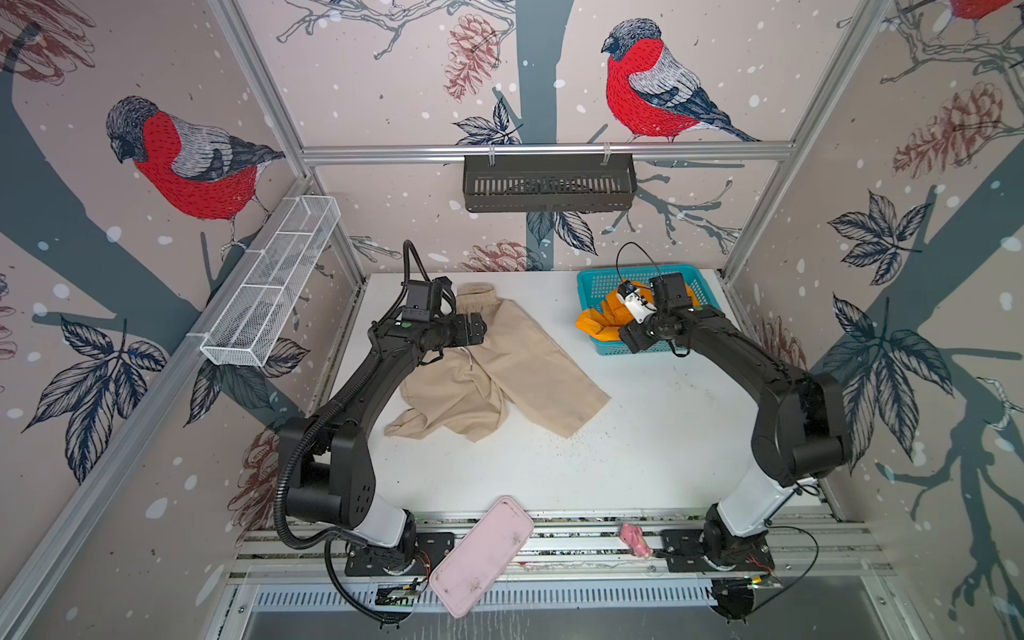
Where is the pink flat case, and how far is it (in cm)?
(467, 576), 69.4 cm
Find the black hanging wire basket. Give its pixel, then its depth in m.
(489, 186), 0.951 m
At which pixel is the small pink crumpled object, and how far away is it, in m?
(632, 535), 0.733 m
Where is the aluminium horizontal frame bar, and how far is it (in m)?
(549, 152), 0.921 m
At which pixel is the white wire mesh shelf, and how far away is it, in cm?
(243, 332), 70.6 cm
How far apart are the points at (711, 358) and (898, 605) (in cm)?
60.0
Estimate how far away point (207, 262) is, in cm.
70.0
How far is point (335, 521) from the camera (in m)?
0.438
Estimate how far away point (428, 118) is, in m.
0.906
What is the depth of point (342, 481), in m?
0.435
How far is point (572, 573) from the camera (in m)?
0.730
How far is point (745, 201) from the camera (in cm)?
106.6
